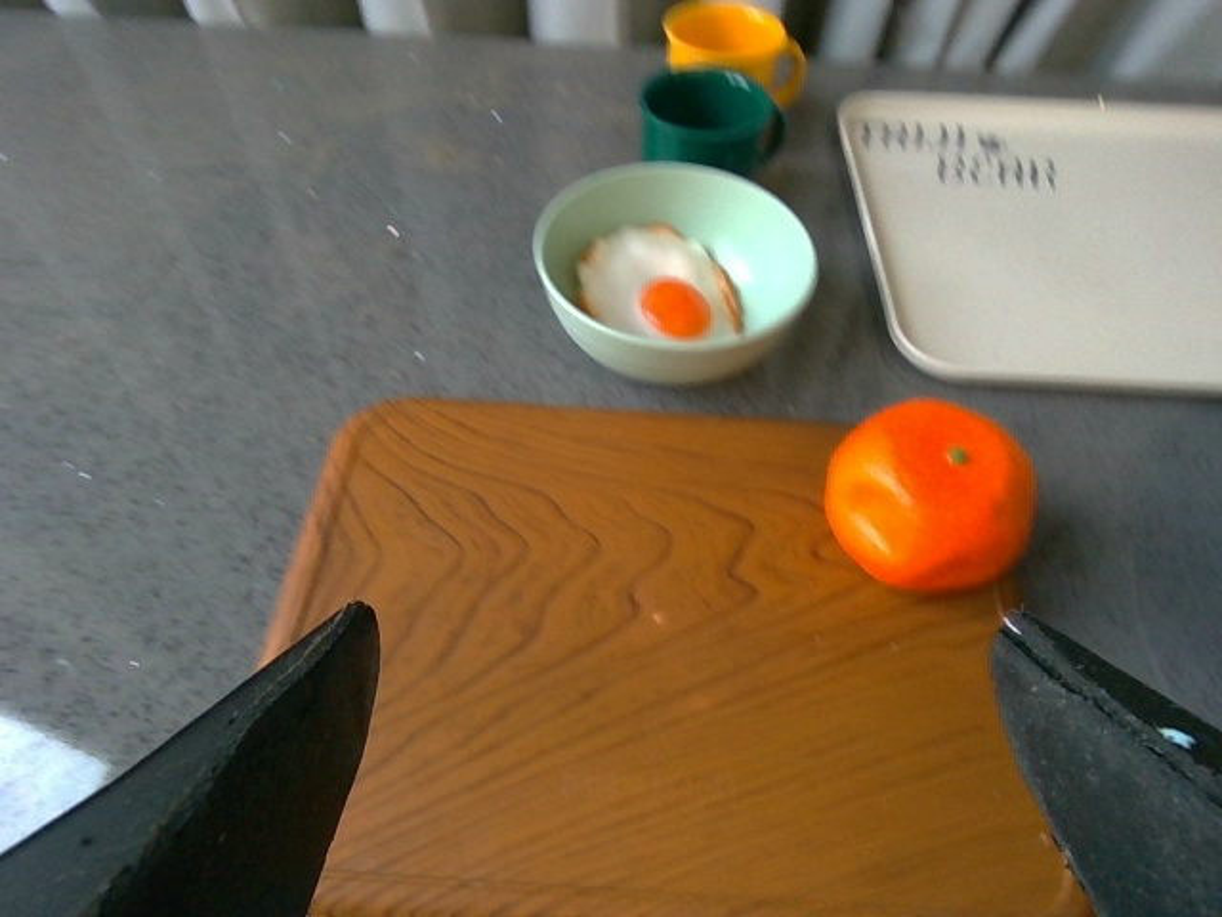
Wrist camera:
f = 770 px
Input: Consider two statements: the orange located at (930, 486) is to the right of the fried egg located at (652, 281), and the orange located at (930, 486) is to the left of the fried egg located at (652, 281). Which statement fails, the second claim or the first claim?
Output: the second claim
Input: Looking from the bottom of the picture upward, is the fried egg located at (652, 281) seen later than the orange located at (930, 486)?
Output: yes
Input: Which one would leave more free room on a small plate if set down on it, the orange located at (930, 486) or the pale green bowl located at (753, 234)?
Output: the orange
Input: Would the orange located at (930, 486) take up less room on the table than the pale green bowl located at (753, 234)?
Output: yes
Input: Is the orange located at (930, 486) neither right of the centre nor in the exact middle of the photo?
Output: no
